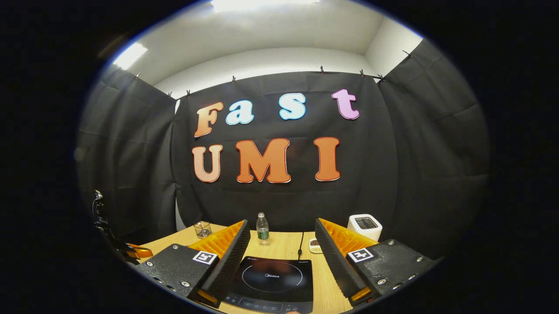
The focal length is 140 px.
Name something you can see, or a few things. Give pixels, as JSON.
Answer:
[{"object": "cooktop", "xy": [275, 279]}]

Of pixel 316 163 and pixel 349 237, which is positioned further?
pixel 316 163

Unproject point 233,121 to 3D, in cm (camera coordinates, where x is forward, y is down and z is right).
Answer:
(92.1, -31.5, -33.6)

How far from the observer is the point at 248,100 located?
936mm

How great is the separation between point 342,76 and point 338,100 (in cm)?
31.2

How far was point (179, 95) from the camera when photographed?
1111 millimetres

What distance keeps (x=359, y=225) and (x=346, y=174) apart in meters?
0.383

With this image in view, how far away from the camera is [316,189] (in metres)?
0.782

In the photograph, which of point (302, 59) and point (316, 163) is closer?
point (316, 163)

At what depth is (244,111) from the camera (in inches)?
36.34

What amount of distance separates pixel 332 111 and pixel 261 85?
585mm

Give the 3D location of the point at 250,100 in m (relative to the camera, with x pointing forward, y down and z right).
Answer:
(0.934, -0.506, -0.226)

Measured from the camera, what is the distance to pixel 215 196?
88.0cm

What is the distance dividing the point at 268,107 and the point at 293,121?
0.708 feet

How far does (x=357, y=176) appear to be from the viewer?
0.752 meters

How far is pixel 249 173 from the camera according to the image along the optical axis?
85.2 cm

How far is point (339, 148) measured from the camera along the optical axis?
78.7 centimetres

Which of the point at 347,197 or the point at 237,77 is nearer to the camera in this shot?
the point at 347,197
